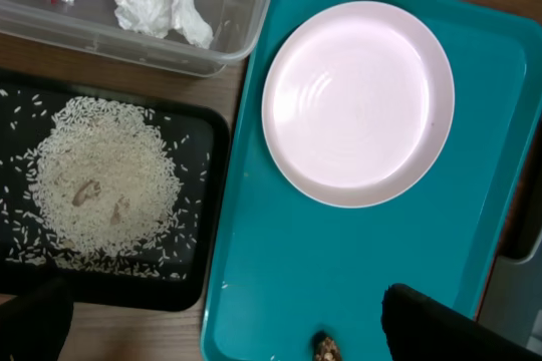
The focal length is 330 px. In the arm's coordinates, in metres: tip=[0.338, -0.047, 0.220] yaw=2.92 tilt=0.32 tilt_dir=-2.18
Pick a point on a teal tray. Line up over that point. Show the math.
Teal tray: at (311, 257)
Going straight down, the gripper lands at: (198, 178)
Gap right in the image ≈ 0.118 m
Gap up in the image ≈ -0.084 m
Image right, in the arm's axes = (cos(yaw), sin(yaw)) = (cos(2.92), sin(2.92)) = (-0.976, 0.220)
Image up, in the arm's axes = (-sin(yaw), cos(yaw)) = (-0.220, -0.976)
Move = gap right · image right + gap up · image up = 0.118 · (-0.976, 0.220) + (-0.084) · (-0.220, -0.976) = (-0.097, 0.108) m
Goal = tip + move = (0.338, -0.047) + (-0.097, 0.108) = (0.241, 0.061) m
Length of the move = √((-0.097)² + 0.108²) = 0.145 m
Lined up already (within 0.02 m)? 0.145 ≥ 0.02, so no
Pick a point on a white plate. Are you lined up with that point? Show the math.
White plate: at (360, 96)
Going straight down, the gripper lands at: (198, 178)
Gap right in the image ≈ 0.156 m
Gap up in the image ≈ 0.081 m
Image right, in the arm's axes = (cos(yaw), sin(yaw)) = (cos(2.92), sin(2.92)) = (-0.976, 0.220)
Image up, in the arm's axes = (-sin(yaw), cos(yaw)) = (-0.220, -0.976)
Move = gap right · image right + gap up · image up = 0.156 · (-0.976, 0.220) + 0.081 · (-0.220, -0.976) = (-0.170, -0.045) m
Goal = tip + move = (0.338, -0.047) + (-0.170, -0.045) = (0.168, -0.092) m
Length of the move = √((-0.170)² + (-0.045)²) = 0.176 m
Lined up (within 0.02 m)? 0.176 ≥ 0.02, so no
